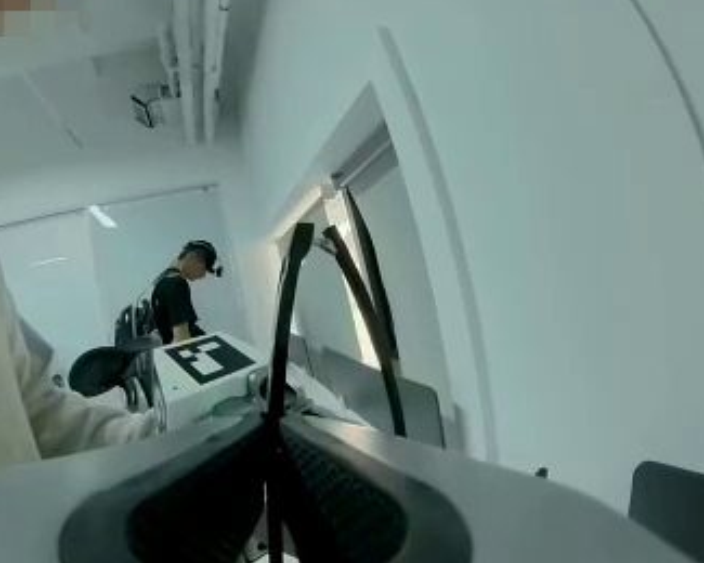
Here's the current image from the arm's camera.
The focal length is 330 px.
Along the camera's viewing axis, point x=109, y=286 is 8 feet out.
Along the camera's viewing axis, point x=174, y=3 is 4 feet out.
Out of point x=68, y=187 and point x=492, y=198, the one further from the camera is point x=68, y=187.
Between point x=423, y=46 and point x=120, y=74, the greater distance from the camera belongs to point x=120, y=74.
